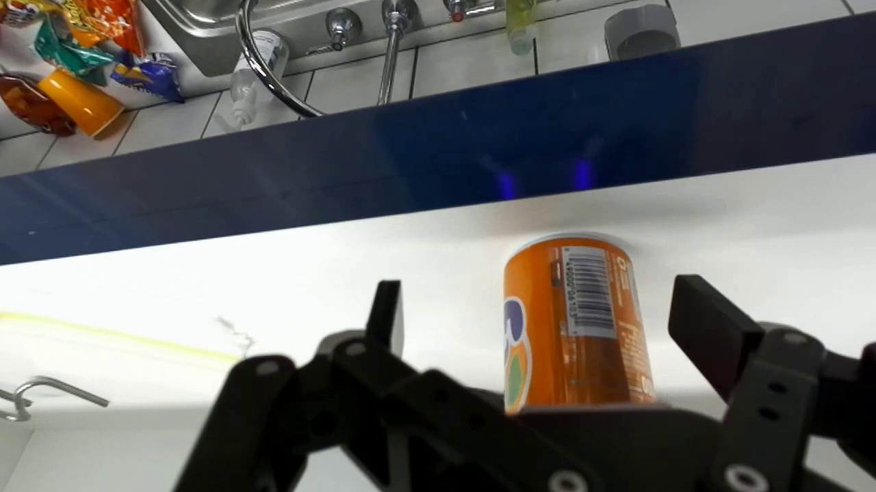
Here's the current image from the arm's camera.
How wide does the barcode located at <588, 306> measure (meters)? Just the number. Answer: 0.018
